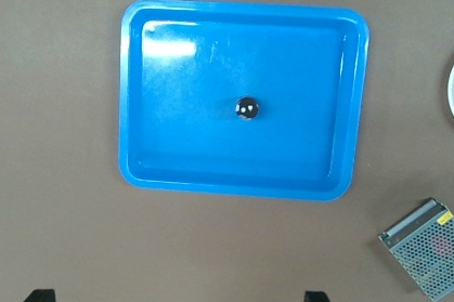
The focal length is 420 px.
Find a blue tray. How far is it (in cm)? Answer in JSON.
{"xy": [194, 56], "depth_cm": 60.3}
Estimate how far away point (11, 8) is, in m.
0.605
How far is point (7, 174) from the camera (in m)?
0.656
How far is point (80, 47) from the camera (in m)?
0.610
